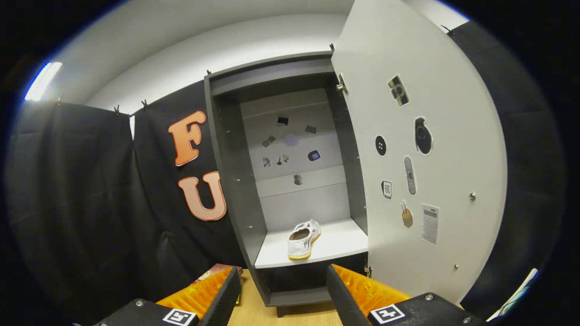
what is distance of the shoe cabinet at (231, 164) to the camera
51.4 cm
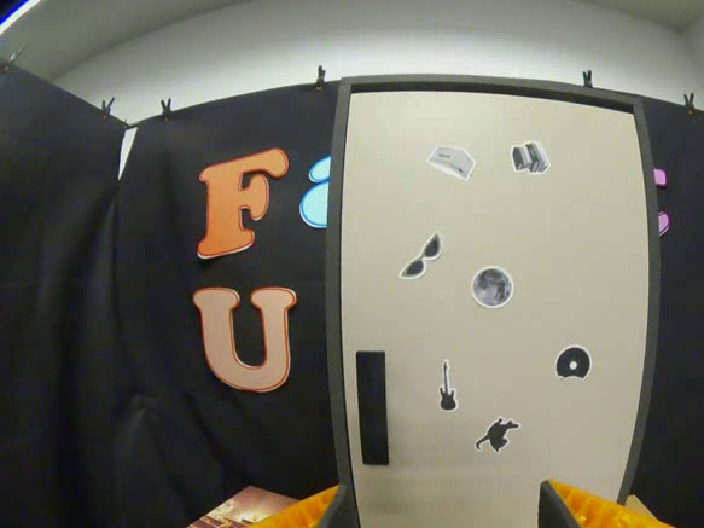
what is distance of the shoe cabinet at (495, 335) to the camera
39.4 cm
